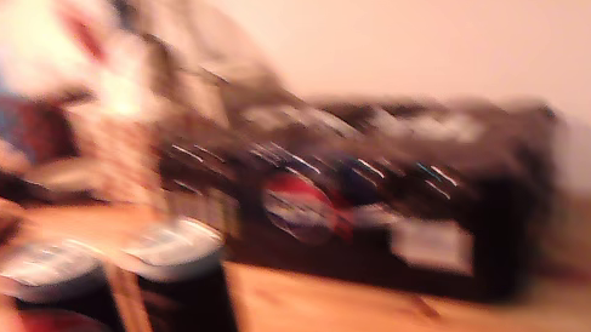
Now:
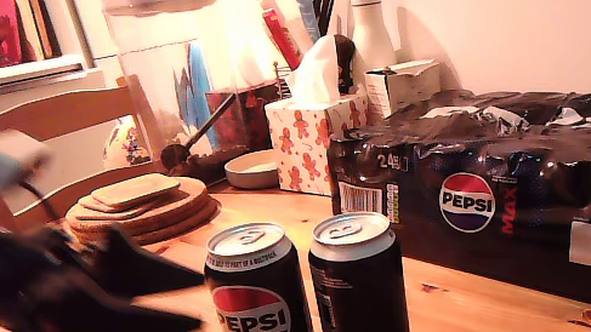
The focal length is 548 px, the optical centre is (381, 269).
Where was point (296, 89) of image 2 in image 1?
[103, 91]
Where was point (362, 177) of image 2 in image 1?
[185, 183]
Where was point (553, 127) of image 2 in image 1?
[369, 128]
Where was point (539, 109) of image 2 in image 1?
[357, 111]
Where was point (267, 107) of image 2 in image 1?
[71, 111]
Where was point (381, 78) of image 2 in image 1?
[199, 80]
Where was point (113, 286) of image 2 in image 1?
out of view
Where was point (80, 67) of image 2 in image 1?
out of view
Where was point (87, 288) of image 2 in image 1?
out of view
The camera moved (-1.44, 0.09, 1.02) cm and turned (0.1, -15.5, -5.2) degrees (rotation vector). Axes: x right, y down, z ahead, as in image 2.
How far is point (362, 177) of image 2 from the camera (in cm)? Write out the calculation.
Same point in image 1: (185, 183)
Lens distortion: small
Corrected for the turn = (185, 183) rotated by (-0.1, 15.5, 5.2) degrees = (349, 179)
Disparity in x = 349 - 362 = -13 px
Pixels from centre = 349 - 381 = -32 px
Depth = (focal length · move right - pixels from centre · move ahead) / disparity = (548 · (-1.44) - (-32) · 1.02) / (-13) = (-789.12 - (-32.64)) / (-13) = -756.48 / (-13) = 58.2 cm
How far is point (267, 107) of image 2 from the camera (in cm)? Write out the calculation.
Same point in image 1: (71, 111)
Lens distortion: small
Corrected for the turn = (71, 111) rotated by (-0.1, 15.5, 5.2) degrees = (258, 109)
Disparity in x = 258 - 267 = -9 px, too small to triangulate
Depth by eye ≈ 77.1 cm
